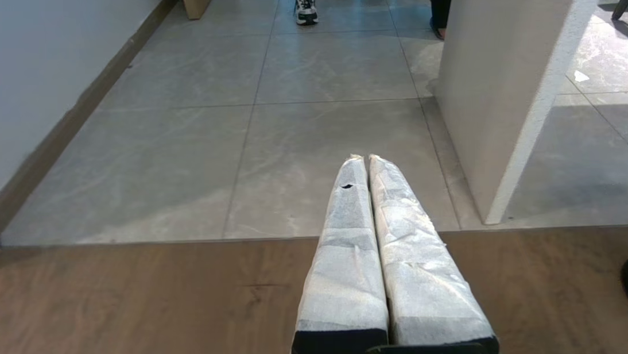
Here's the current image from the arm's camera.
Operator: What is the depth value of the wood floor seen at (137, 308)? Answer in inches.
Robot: 33.0 in
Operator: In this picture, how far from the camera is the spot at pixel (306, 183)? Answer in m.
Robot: 1.094 m
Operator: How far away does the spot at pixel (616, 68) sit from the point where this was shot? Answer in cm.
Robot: 147.0 cm
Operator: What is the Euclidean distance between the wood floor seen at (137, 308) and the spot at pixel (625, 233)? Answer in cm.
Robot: 117.6 cm
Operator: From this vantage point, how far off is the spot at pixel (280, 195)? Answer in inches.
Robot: 41.9 in
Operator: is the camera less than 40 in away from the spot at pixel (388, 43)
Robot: no
